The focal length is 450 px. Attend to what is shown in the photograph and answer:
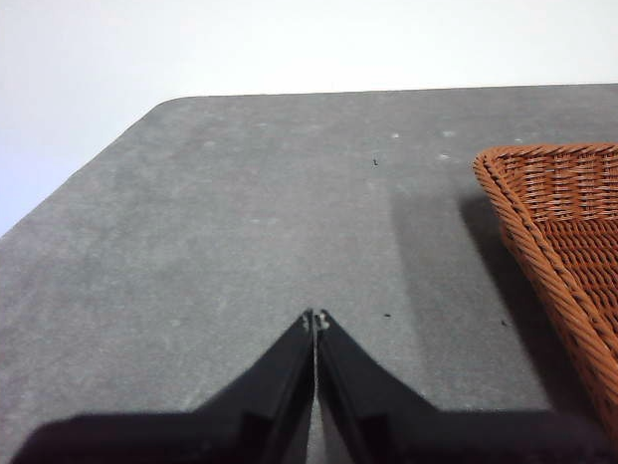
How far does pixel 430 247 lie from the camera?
0.36m

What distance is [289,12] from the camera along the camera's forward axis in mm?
679

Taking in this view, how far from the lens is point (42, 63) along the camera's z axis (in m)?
0.74

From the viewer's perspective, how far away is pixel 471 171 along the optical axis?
1.544 ft

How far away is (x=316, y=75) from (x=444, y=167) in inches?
13.00

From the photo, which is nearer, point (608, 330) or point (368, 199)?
point (608, 330)

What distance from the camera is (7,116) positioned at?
0.78 meters

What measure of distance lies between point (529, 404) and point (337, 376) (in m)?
0.19

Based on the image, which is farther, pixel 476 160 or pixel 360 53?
pixel 360 53

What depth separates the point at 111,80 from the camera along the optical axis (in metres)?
0.75

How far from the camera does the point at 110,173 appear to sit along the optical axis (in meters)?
0.52

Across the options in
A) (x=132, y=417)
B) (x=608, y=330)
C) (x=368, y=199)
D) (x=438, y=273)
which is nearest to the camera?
(x=132, y=417)

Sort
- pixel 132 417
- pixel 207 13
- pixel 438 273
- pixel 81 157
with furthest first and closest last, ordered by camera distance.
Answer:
pixel 81 157
pixel 207 13
pixel 438 273
pixel 132 417

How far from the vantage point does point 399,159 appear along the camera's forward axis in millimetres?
505

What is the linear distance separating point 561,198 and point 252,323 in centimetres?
26.5

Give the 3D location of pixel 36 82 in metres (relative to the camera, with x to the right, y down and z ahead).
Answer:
(-0.447, -0.246, 0.751)

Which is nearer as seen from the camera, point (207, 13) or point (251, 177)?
point (251, 177)

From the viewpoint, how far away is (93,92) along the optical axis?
0.76 meters

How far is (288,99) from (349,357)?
2.217 feet

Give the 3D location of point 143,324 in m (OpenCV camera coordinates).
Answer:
(-0.111, 0.062, 0.306)

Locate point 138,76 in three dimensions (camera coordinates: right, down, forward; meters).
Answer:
(-0.275, -0.252, 0.740)

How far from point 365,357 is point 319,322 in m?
0.03

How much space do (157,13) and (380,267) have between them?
1.882ft
